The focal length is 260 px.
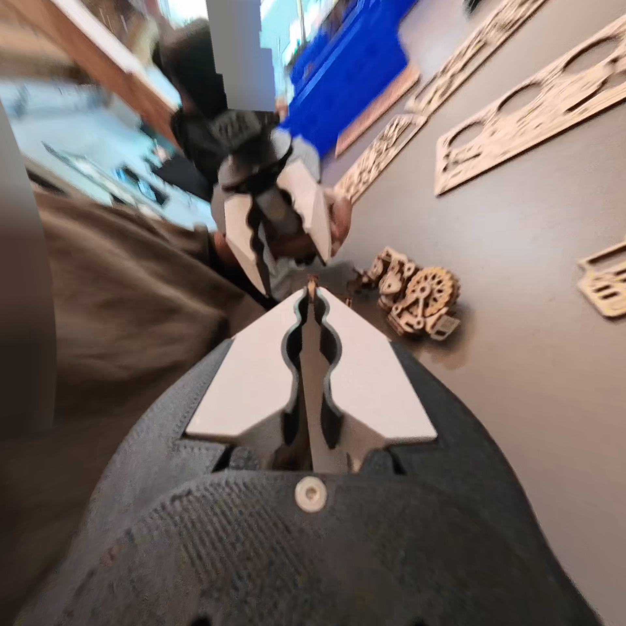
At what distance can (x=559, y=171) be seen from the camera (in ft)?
0.55

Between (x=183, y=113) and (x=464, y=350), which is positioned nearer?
(x=464, y=350)

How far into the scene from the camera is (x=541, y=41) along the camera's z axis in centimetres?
24.1

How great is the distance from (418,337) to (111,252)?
304mm

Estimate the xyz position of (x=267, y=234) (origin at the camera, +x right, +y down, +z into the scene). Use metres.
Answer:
(-0.045, -0.079, 0.264)

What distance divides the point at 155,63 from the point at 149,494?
257 mm

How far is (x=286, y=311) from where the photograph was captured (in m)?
0.11

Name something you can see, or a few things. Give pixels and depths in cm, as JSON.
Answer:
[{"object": "plain grey tabletop", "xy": [508, 271], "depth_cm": 16.0}, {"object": "blue block", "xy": [342, 78], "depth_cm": 46.4}, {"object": "half-built gear model", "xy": [420, 301], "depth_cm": 16.9}]

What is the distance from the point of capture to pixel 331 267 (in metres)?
0.32

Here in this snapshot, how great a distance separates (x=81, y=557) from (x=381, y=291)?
18.2 cm

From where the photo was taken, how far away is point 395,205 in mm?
282

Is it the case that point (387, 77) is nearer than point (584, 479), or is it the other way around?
point (584, 479)

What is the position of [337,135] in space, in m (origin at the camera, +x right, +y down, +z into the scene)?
(0.052, -0.369, 0.546)

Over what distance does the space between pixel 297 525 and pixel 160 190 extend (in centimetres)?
544.0

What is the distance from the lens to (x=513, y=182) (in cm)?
18.8

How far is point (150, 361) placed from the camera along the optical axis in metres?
0.23

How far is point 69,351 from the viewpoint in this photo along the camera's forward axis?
199 mm

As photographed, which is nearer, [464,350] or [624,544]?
[624,544]
